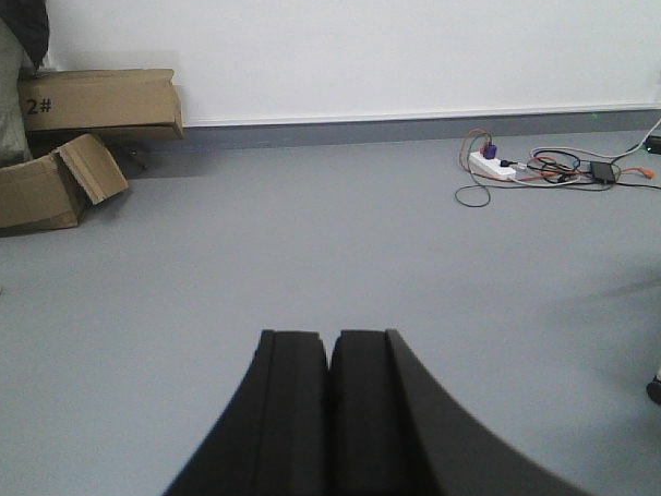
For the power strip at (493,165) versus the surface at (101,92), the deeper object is the power strip at (493,165).
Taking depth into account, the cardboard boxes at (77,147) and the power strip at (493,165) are 1.5m apart.
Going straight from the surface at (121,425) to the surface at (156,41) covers 1.5m.
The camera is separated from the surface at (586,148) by 2.4m.
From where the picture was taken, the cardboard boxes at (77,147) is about 1.8m away.
